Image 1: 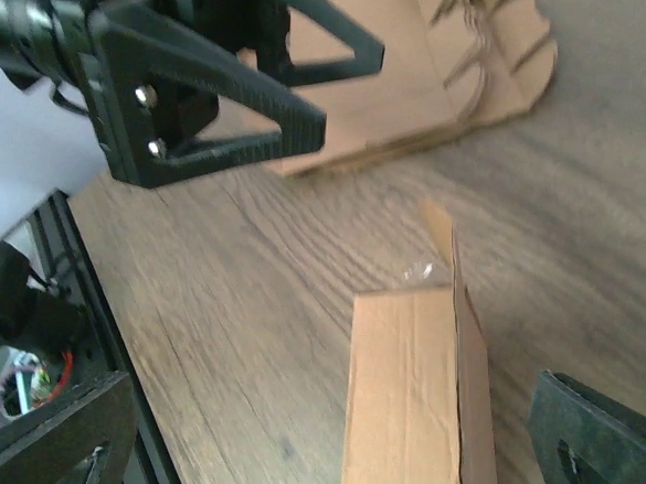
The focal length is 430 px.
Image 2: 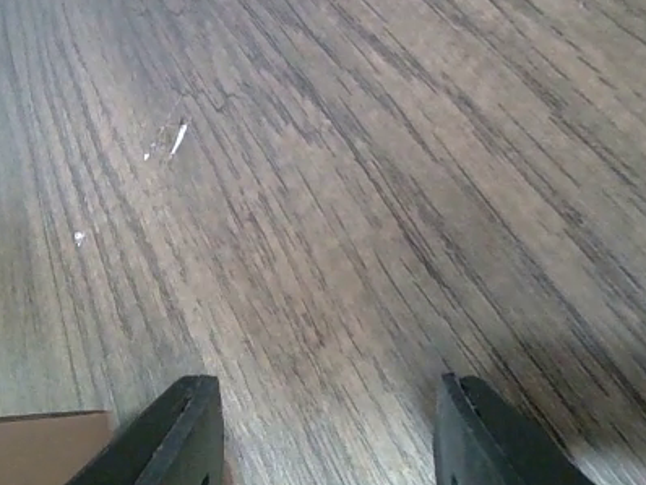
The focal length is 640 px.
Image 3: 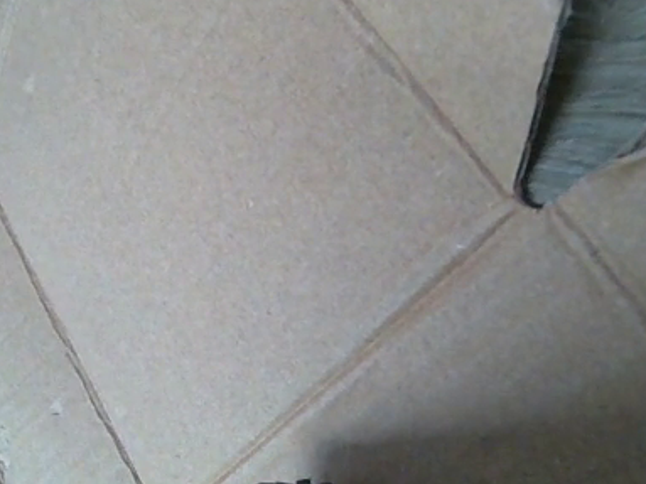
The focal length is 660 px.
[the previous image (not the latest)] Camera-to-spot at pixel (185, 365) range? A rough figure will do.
16 cm
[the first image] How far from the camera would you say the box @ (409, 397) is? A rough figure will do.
20 cm
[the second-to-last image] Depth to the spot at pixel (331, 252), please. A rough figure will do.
13 cm
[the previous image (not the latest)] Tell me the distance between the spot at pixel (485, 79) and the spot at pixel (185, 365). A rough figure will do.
10 cm
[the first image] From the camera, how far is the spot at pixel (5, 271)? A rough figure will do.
39 cm
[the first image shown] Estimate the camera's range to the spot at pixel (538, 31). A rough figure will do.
39 cm
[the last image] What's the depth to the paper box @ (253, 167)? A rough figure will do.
10 cm
